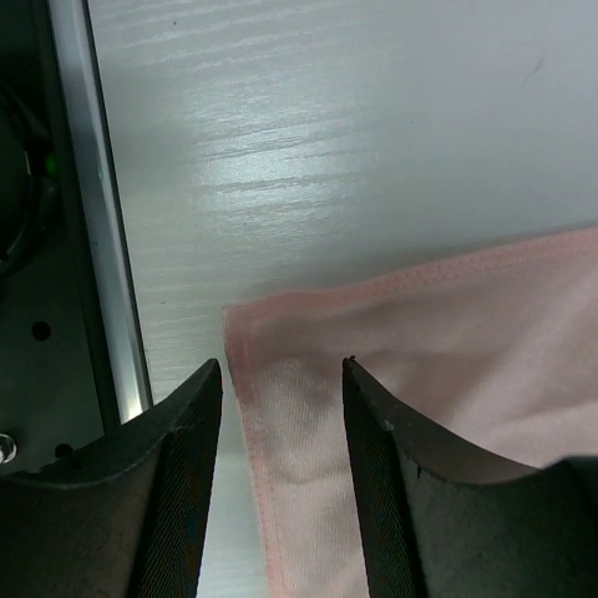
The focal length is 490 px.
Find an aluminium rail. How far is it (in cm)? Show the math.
Location: (102, 248)
Endpoints: (82, 211), (119, 205)
Span in the image = √((119 − 82)² + (211 − 205)²) = 37 px
Physical span ≈ 1.2 cm
Distance from the camera = focal length × physical span / span in the image = 490 × 1.2 / 37 = 15.9 cm
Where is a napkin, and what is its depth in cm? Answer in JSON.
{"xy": [486, 335], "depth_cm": 15.6}
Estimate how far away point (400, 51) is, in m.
0.146
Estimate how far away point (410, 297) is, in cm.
15.5
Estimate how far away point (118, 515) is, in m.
0.065
